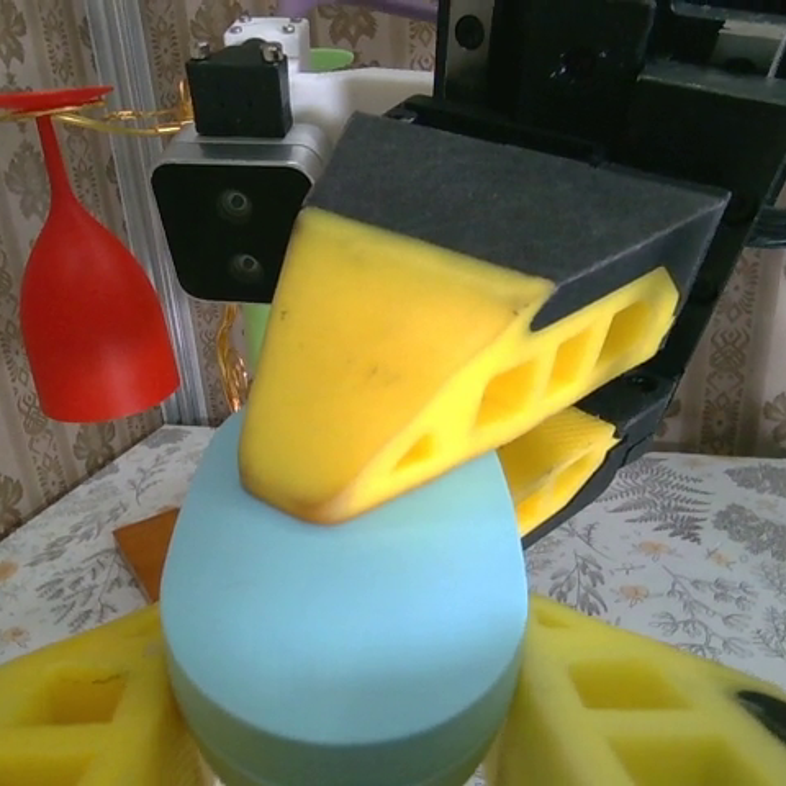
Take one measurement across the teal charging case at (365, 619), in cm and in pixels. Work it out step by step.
Physical size ≈ 3.8 cm
Edges: (160, 588), (521, 644)
Size in the image = sqrt((521 - 160)^2 + (644 - 588)^2) = 365 px
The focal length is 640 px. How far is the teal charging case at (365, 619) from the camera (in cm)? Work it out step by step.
Distance = focal length * physical size / size in the image = 640 * 3.8 / 365 = 6.7 cm
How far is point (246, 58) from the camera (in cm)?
14.7
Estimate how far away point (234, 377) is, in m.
0.48
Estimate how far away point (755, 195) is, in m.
0.10
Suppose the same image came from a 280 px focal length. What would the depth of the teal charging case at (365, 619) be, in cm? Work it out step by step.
Distance = focal length * physical size / size in the image = 280 * 3.8 / 365 = 2.9 cm
